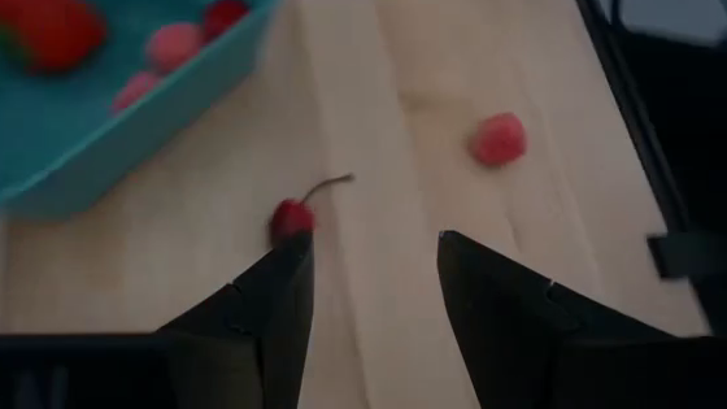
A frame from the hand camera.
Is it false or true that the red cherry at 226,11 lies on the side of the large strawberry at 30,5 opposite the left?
true
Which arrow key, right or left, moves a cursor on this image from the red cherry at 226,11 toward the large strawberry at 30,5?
left
